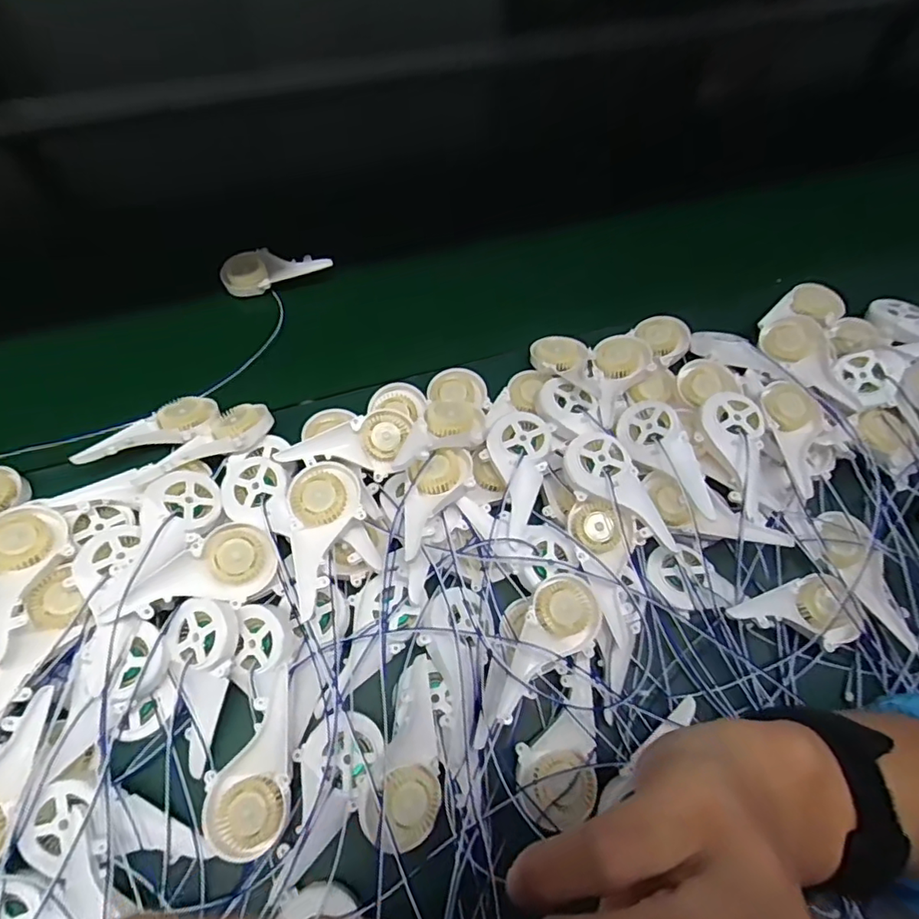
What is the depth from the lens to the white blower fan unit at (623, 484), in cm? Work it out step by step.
Edges: (564, 470), (675, 542)
Real span across the line of sight ≈ 8.6 cm
Span in pixels = √((675 - 564)² + (542 - 470)²) = 132 px
Focal length ≈ 550 px
Distance from the camera = focal length × real span / span in pixels = 550 × 8.6 / 132 = 35.8 cm
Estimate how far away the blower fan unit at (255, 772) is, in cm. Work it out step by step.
Edges: (289, 680), (204, 835)
Real span across the line of sight ≈ 9.5 cm
Span in pixels = √((289 - 204)² + (835 - 680)²) = 177 px
Distance from the camera = focal length × real span / span in pixels = 550 × 9.5 / 177 = 29.5 cm
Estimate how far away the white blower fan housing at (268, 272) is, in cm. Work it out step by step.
Edges: (220, 280), (331, 259)
Real span across the line of sight ≈ 9.7 cm
Span in pixels = √((331 - 220)² + (280 - 259)²) = 113 px
Distance from the camera = focal length × real span / span in pixels = 550 × 9.7 / 113 = 47.2 cm
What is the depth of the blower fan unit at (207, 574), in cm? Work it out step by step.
Edges: (101, 622), (247, 524)
Real span across the line of sight ≈ 10.2 cm
Span in pixels = √((247 - 101)² + (622 - 524)²) = 176 px
Distance from the camera = focal length × real span / span in pixels = 550 × 10.2 / 176 = 31.9 cm
